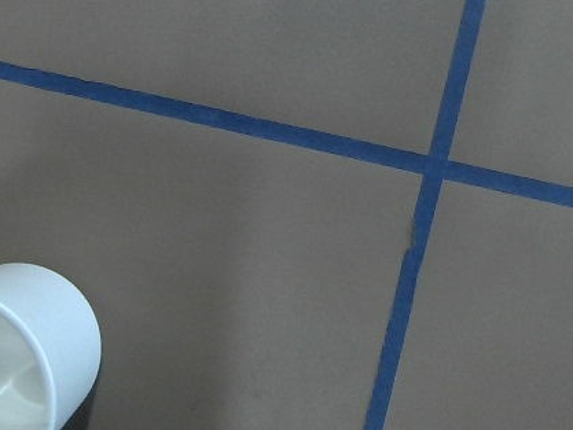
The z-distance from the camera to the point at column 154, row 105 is 0.330 m.
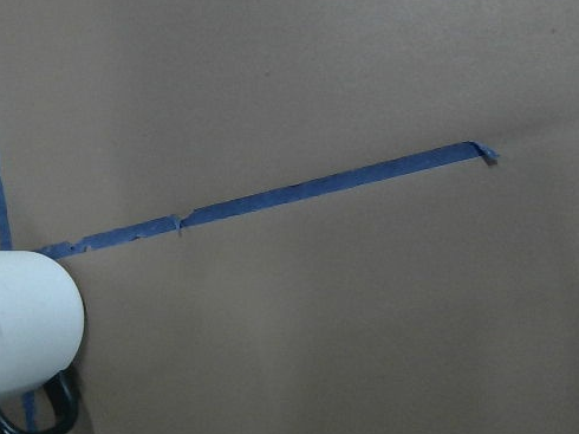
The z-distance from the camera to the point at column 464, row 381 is 0.294 m.
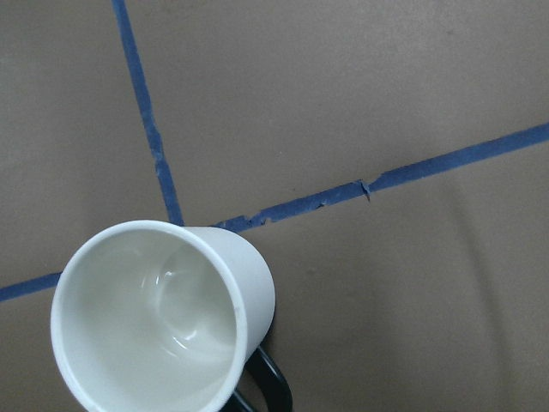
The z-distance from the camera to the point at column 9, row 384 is 0.287 m.
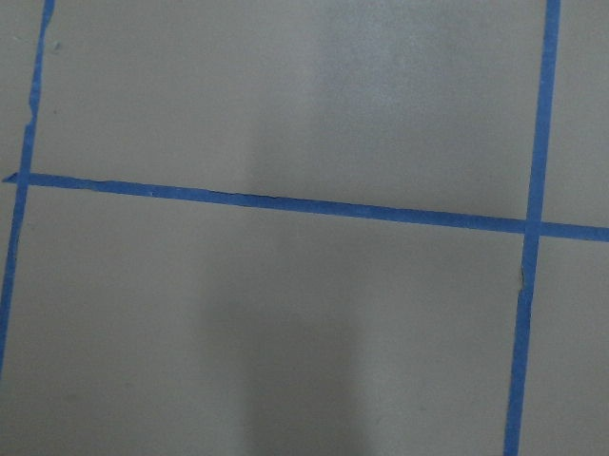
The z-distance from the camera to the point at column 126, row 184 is 0.353 m.
